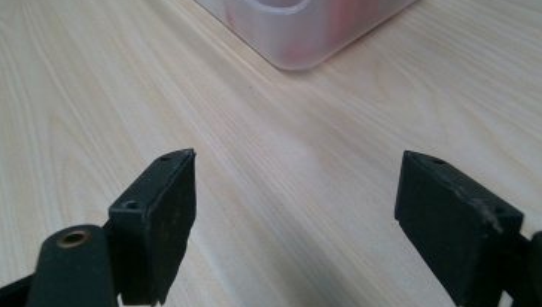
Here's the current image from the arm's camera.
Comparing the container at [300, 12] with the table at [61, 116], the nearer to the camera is the container.
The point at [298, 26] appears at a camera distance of 0.158 m.
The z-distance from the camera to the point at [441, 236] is 0.079 m.
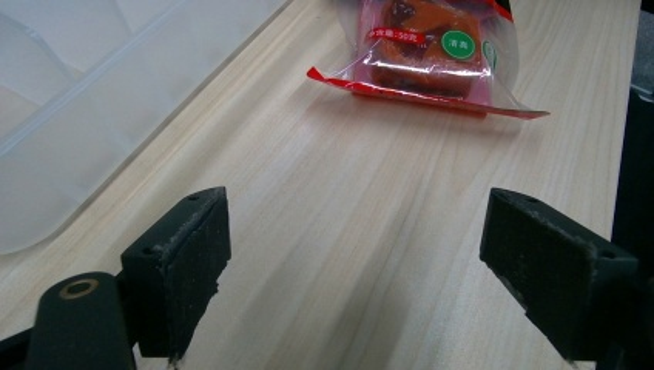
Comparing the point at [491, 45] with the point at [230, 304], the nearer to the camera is the point at [230, 304].
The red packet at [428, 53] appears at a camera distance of 0.169 m.
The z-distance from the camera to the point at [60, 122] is 0.104 m.
